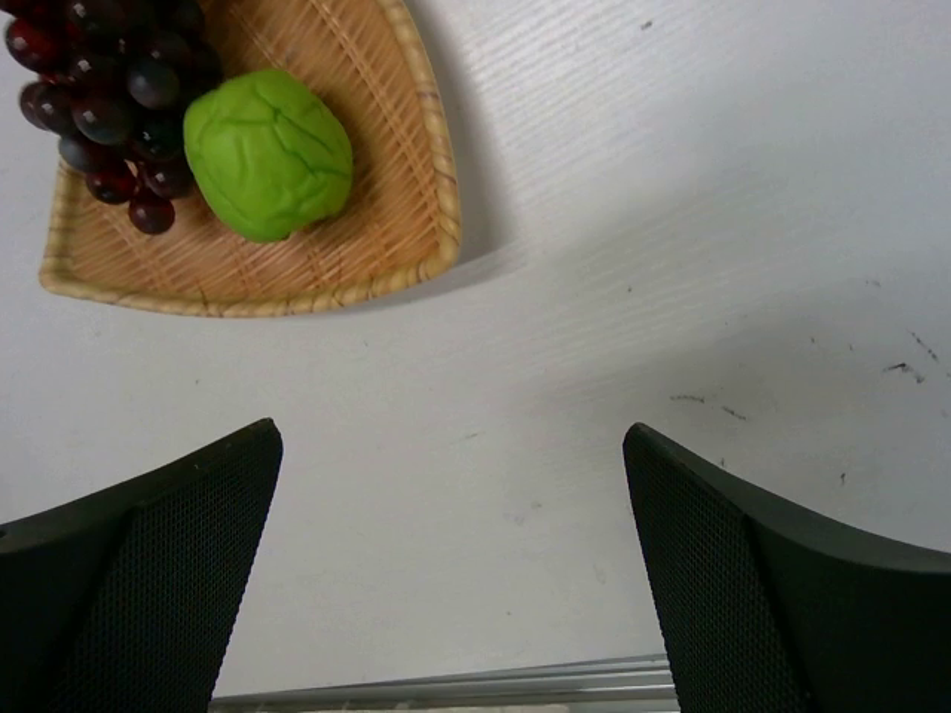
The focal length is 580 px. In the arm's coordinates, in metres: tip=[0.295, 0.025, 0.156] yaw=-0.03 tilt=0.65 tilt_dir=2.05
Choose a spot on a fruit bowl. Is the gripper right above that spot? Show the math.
Fruit bowl: pixel (394, 104)
Going straight down, the gripper lands at: (569, 309)
Gap right in the image ≈ -0.080 m
Gap up in the image ≈ 0.091 m
Image right, in the arm's axes = (cos(yaw), sin(yaw)) = (cos(-0.03), sin(-0.03)) = (1.000, -0.030)
Image up, in the arm's axes = (-sin(yaw), cos(yaw)) = (0.030, 1.000)
Move = gap right × image right + gap up × image up = -0.080 × (1.000, -0.030) + 0.091 × (0.030, 1.000) = (-0.077, 0.093) m
Goal = tip + move = (0.295, 0.025) + (-0.077, 0.093) = (0.218, 0.118) m
Distance to move = √((-0.077)² + 0.093²) = 0.121 m
Lined up (within 0.02 m)? 0.121 ≥ 0.02, so no
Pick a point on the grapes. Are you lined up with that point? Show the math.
Grapes: pixel (112, 89)
Going straight down, the gripper lands at: (569, 309)
Gap right in the image ≈ -0.178 m
Gap up in the image ≈ 0.095 m
Image right, in the arm's axes = (cos(yaw), sin(yaw)) = (cos(-0.03), sin(-0.03)) = (1.000, -0.030)
Image up, in the arm's axes = (-sin(yaw), cos(yaw)) = (0.030, 1.000)
Move = gap right × image right + gap up × image up = -0.178 × (1.000, -0.030) + 0.095 × (0.030, 1.000) = (-0.175, 0.100) m
Goal = tip + move = (0.295, 0.025) + (-0.175, 0.100) = (0.120, 0.125) m
Distance to move = √((-0.175)² + 0.100²) = 0.202 m
Lined up (within 0.02 m)? 0.202 ≥ 0.02, so no
